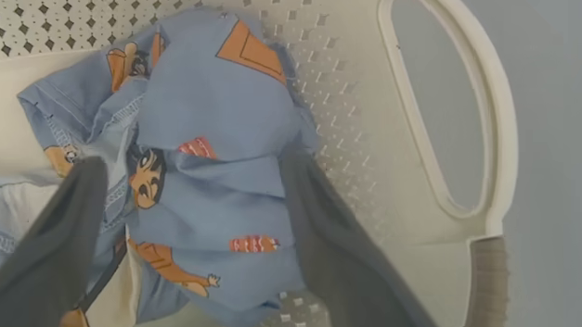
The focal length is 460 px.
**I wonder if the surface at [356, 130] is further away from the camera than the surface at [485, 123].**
yep

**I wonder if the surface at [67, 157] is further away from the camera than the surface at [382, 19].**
yep

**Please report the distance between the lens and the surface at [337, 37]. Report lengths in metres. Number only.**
0.223

